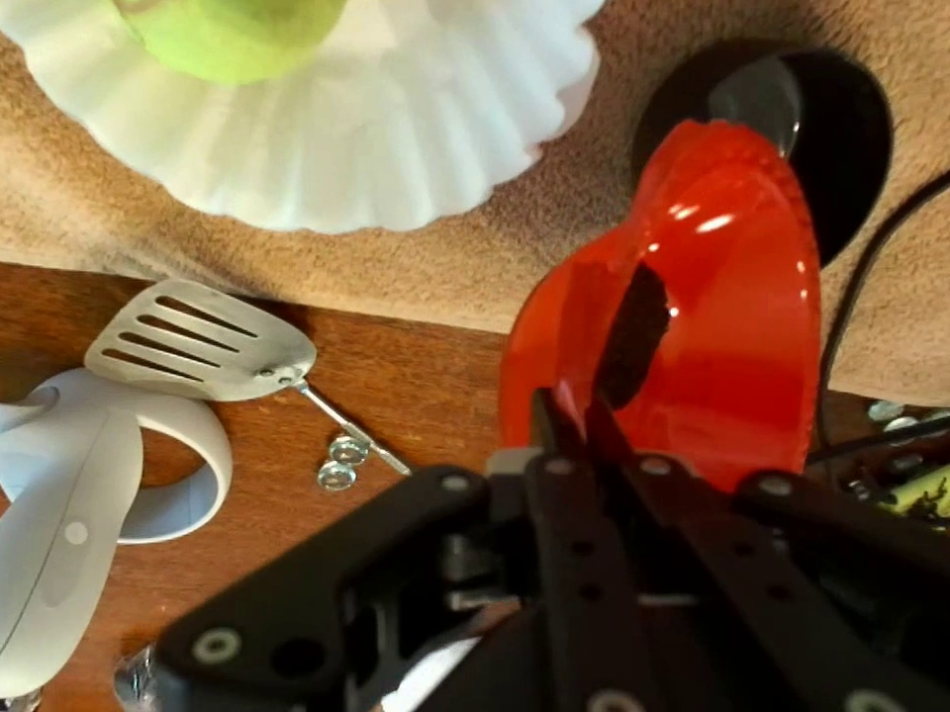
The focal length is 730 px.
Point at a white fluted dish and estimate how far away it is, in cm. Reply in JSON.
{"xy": [374, 141], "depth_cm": 22.2}
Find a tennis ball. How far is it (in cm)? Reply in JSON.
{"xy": [230, 41], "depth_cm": 17.8}
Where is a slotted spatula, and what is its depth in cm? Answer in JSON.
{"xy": [190, 344], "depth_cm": 28.0}
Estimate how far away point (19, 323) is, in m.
0.294
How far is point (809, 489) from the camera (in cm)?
11.9
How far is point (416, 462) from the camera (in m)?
0.380
